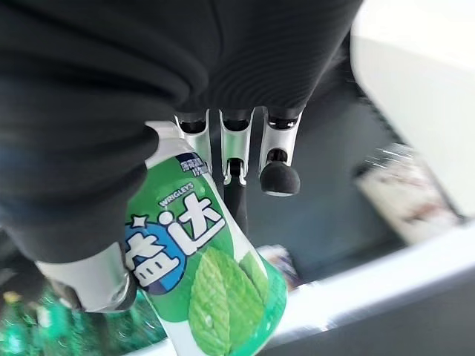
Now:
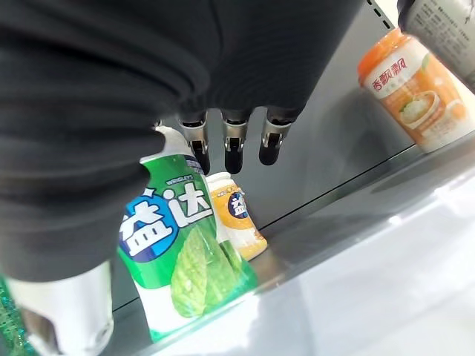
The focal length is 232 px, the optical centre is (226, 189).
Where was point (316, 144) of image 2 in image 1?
[336, 213]
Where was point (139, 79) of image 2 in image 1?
on the gripper
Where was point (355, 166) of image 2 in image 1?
[362, 231]
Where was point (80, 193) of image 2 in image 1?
on the gripper
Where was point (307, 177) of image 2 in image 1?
[328, 234]
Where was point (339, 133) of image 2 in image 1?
[353, 208]
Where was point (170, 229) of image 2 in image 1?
moved
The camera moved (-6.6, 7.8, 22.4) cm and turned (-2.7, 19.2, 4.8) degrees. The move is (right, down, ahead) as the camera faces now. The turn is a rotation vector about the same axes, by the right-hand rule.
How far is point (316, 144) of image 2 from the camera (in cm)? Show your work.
Same point in image 1: (336, 213)
Lens distortion: small
Without the rotation = (336, 213) rotated by (2.7, -19.2, -4.8) degrees = (252, 195)
Parallax in x = 252 - 316 = -64 px
Pixels from centre = 252 - 226 = 26 px
Depth = (focal length * move right - pixels from centre * move ahead) / parallax = (232 * (-6.6) - 26 * 22.4) / (-64) = (-1531.2 - 582.4) / (-64) = -2113.6 / (-64) = 33.0 cm
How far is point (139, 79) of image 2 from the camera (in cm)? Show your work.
Same point in image 1: it moves with the camera, so can't triangulate
Depth by eye ~ 4.8 cm
